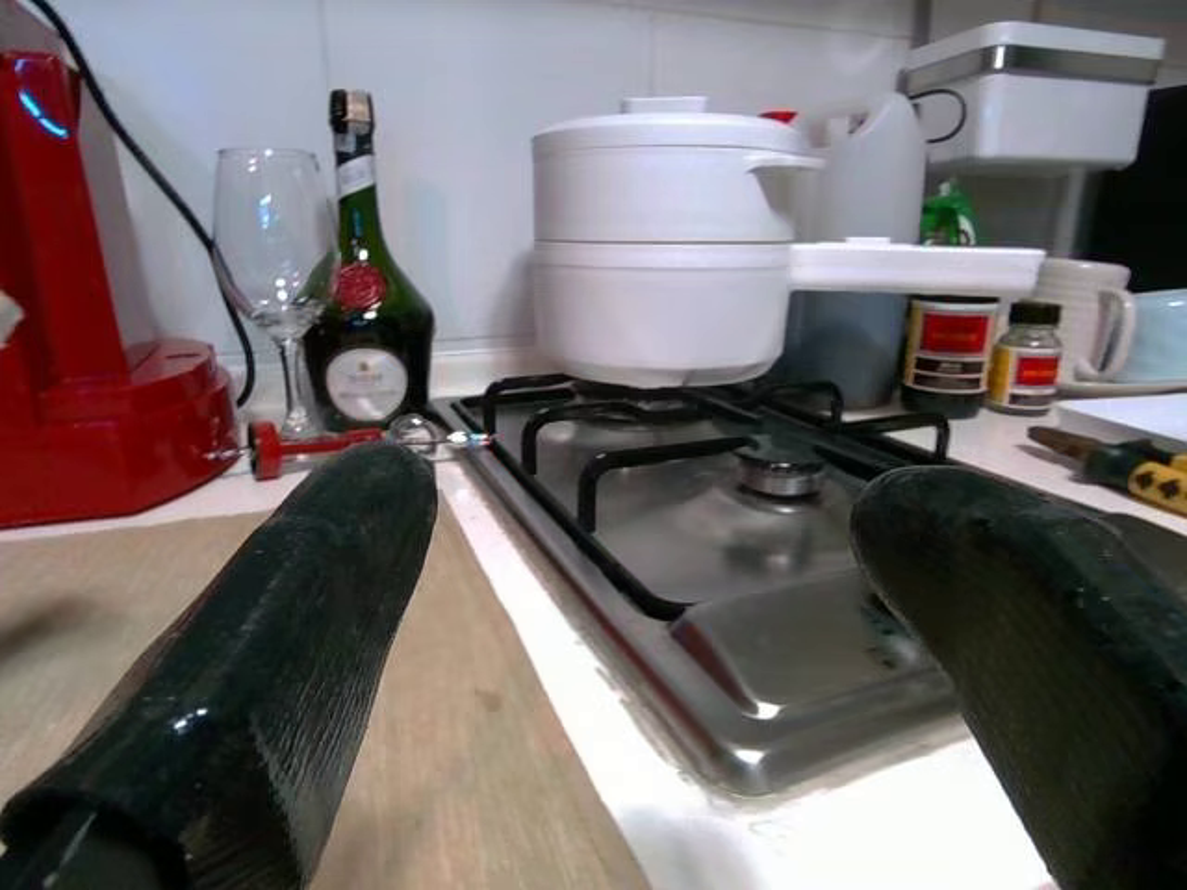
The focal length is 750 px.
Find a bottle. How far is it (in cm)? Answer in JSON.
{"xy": [1024, 369], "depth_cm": 59.8}
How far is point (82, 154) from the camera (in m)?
0.391
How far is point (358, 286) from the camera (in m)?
0.510
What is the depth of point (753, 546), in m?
0.327
